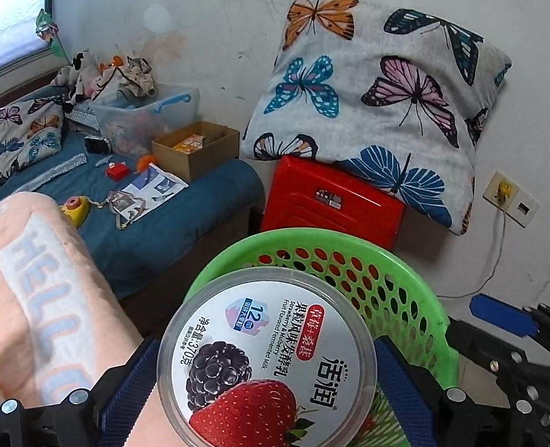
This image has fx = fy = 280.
Camera-to-pink-covered table at pixel column 54, row 298 range? about 0.206 m
distance from camera to the green basket at pixel column 423, row 298? about 0.271 m
Is pixel column 323, row 426 further away from the camera than pixel column 331, row 52? no
Is pixel column 385, row 77 less than 0.88 m from the camera? yes
which one is more distant pixel column 488, row 139 or pixel column 157, row 52 pixel column 157, row 52
What's the depth of pixel column 348, row 175 in this frame? about 0.535 m
